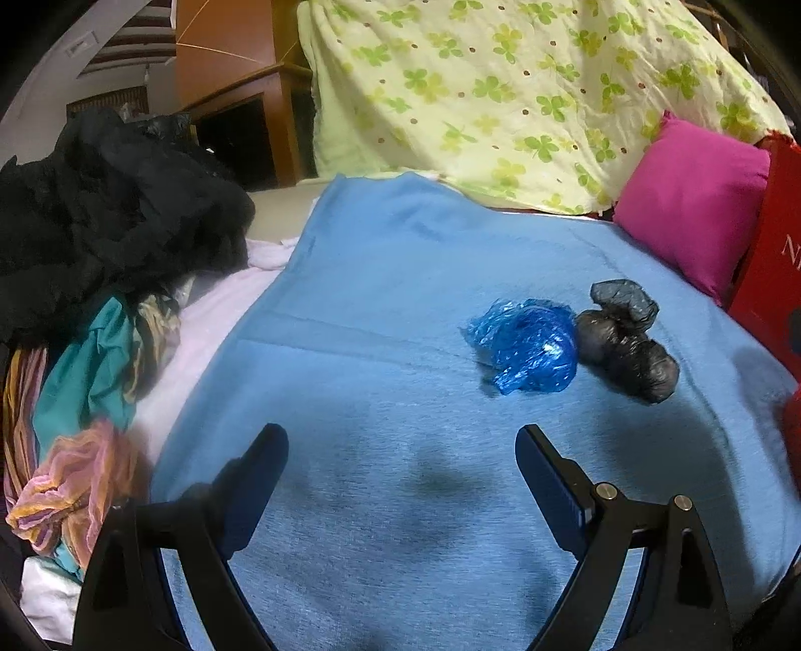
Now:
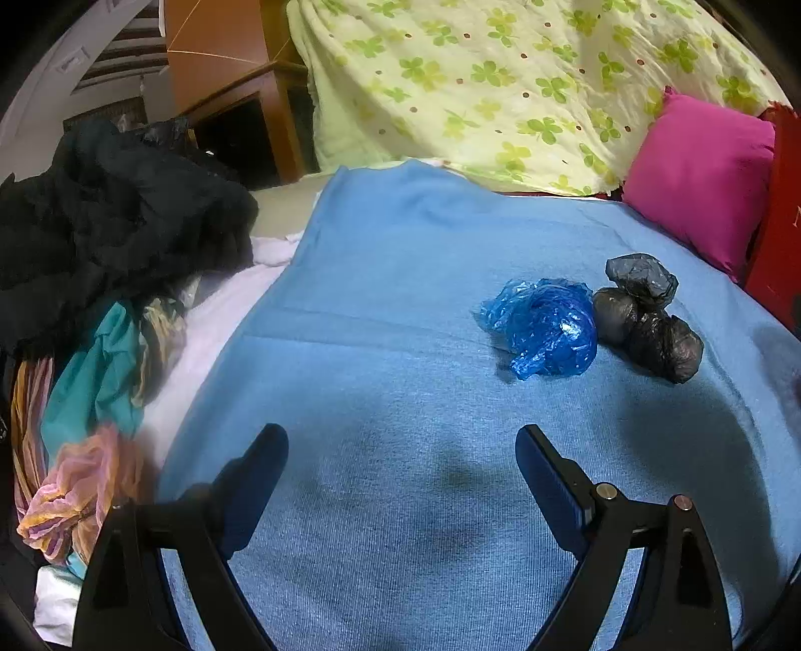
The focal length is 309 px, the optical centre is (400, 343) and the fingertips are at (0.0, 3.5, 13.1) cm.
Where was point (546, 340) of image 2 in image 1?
[528, 359]
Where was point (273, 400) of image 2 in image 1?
[265, 404]
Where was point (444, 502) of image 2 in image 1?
[428, 505]
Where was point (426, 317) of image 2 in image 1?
[414, 331]
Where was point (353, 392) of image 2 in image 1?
[343, 400]
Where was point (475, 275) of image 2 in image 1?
[463, 292]
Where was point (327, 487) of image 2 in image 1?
[317, 489]
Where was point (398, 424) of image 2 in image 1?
[386, 432]
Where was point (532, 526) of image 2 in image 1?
[509, 530]
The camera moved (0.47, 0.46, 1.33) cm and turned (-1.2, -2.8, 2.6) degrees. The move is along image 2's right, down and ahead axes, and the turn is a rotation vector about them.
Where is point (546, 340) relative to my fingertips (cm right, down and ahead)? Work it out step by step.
Same point in image 1: (528, 359)
Lens distortion: small
Without the rotation = (528, 359) rotated by (1.2, 2.8, -2.6) degrees = (546, 347)
Disparity in y = 347 - 340 = 7 px, too small to triangulate
Depth by eye ≈ 19.7 cm
Right of the camera ≈ 10.1 cm
Down from the camera ≈ -0.2 cm
Offset = (right, down, depth) - fingertips = (10.1, -0.2, 19.7) - (0.0, 3.5, 13.1) = (10.1, -3.7, 6.6) cm
Is that point where the fingertips would close? no
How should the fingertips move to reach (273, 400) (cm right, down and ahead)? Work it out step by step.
Same point in image 1: (265, 404)
Lens distortion: too large to triangulate
Depth by eye ≈ 24.3 cm
Right of the camera ≈ -10.7 cm
Down from the camera ≈ 4.8 cm
Offset = (right, down, depth) - fingertips = (-10.7, 4.8, 24.3) - (0.0, 3.5, 13.1) = (-10.7, 1.3, 11.2) cm
Is that point where the fingertips would close? no
